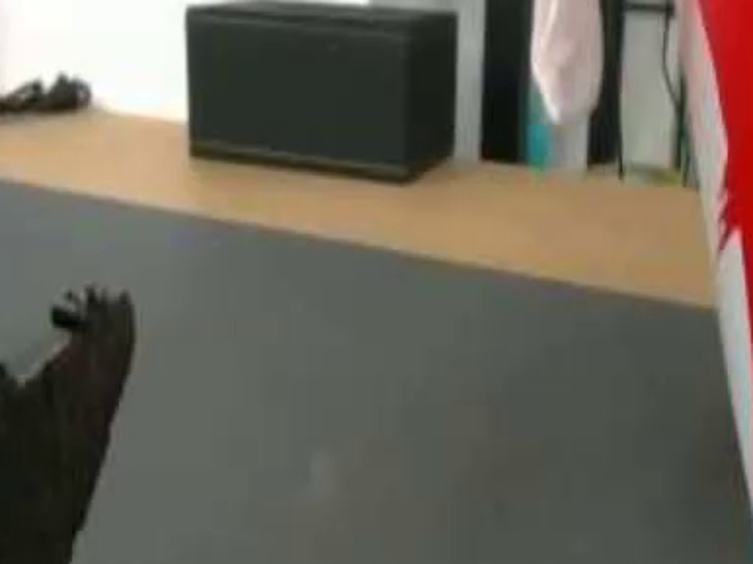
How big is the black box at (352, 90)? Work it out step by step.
Actual size ≈ 22.3 cm
Opposite edges: (188, 81), (455, 97)
Apparent size = √((455 - 188)² + (97 - 81)²) = 267 px
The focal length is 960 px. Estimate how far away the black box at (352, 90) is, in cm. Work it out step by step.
Distance = focal length · actual size / apparent size = 960 · 22.3 / 267 = 80.2 cm
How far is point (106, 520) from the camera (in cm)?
34.7
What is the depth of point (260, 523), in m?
0.347
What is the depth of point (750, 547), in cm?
34.2
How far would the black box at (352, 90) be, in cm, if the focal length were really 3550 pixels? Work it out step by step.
Distance = focal length · actual size / apparent size = 3550 · 22.3 / 267 = 296.5 cm
